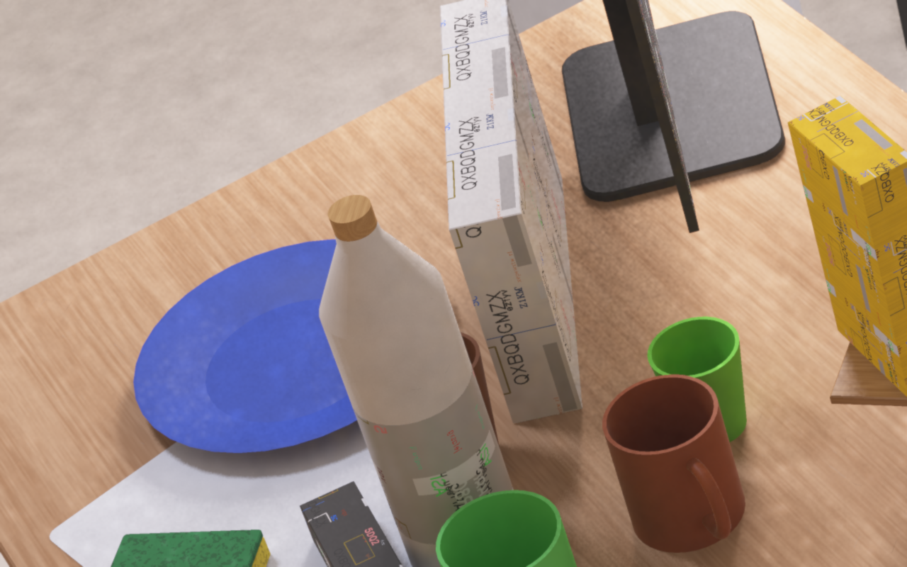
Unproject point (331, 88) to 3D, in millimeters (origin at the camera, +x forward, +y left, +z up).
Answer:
(4328, 167, 267)

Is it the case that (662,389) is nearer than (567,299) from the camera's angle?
Yes

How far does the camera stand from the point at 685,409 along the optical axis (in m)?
2.252

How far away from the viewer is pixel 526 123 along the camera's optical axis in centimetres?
243.9

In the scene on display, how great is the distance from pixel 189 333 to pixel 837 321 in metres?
0.590

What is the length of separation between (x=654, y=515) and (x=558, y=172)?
18.18 inches

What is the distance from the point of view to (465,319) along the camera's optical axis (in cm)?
250.4

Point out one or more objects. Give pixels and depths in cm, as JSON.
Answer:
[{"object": "mug", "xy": [674, 463], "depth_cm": 218.1}, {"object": "cup", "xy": [705, 362], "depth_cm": 232.5}]

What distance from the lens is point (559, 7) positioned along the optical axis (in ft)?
12.522

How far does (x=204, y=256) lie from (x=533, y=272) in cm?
45.1

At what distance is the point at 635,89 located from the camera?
2607mm

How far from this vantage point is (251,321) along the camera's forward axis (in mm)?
2568

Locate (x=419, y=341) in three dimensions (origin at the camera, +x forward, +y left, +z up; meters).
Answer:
(2.138, 0.023, -0.039)

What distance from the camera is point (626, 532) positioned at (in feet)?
7.429

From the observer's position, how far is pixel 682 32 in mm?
2718

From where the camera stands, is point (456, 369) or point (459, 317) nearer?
point (456, 369)

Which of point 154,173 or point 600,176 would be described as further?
point 154,173

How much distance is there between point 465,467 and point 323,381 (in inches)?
11.80
